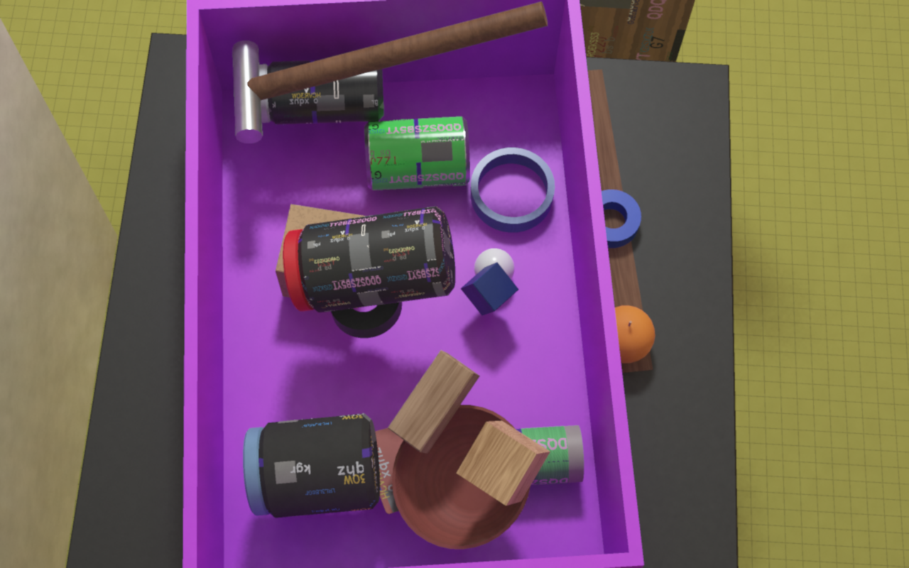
- From the can at pixel (417, 153), how far is the jar at pixel (312, 466) (metres)? Return JSON.
- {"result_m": 0.37}
- depth check: the can at pixel (417, 153) vs the jar at pixel (312, 466), which is farther
Return JSON.
- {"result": "can"}
- closer to camera: pixel (174, 28) or pixel (444, 447)? Return JSON.
- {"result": "pixel (444, 447)"}
- Straight-line distance, pixel (170, 92) to the cube at pixel (503, 462) (metres)? Return JSON.
- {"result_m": 0.62}
- Need the camera-distance difference: pixel (819, 477) minus pixel (564, 318). (in metres) Return JSON.
- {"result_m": 0.60}
- Please tell me the depth of pixel (896, 542) as seen from the camera. (in metres) Return JSON.
- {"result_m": 2.03}
